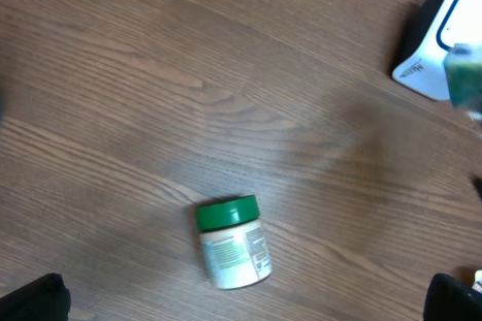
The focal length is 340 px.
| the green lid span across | 24 mm |
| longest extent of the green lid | 60 mm |
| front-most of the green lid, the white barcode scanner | the green lid |
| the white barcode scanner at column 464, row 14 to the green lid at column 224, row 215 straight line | 357 mm |
